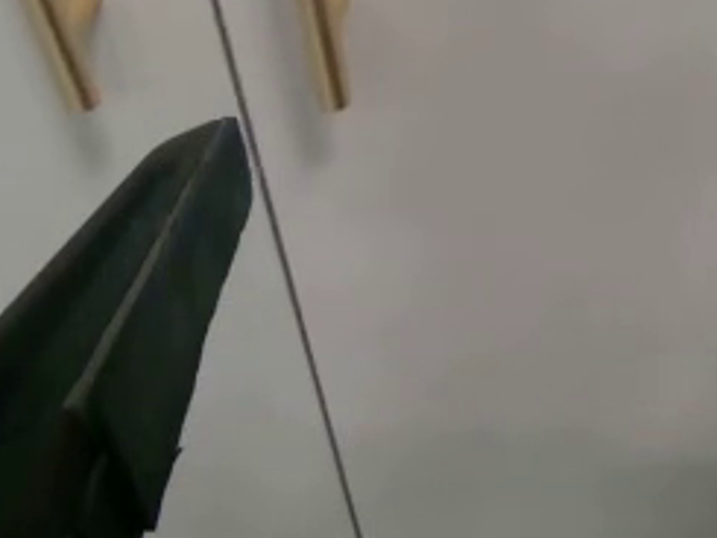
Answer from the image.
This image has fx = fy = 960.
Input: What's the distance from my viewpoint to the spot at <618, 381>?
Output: 420mm.
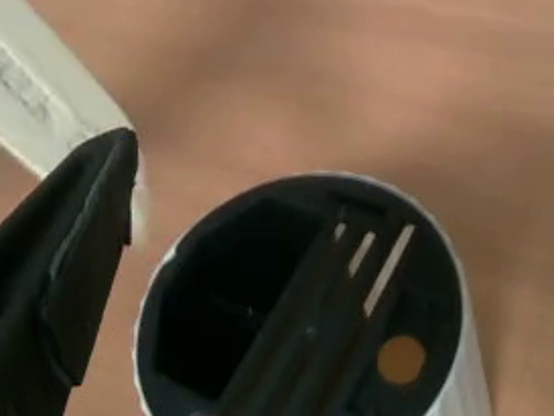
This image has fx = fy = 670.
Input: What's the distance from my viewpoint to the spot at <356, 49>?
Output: 705mm.
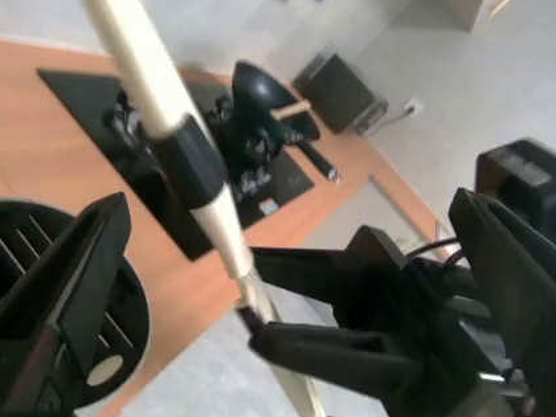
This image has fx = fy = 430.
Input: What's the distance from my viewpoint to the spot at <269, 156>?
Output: 1050mm.
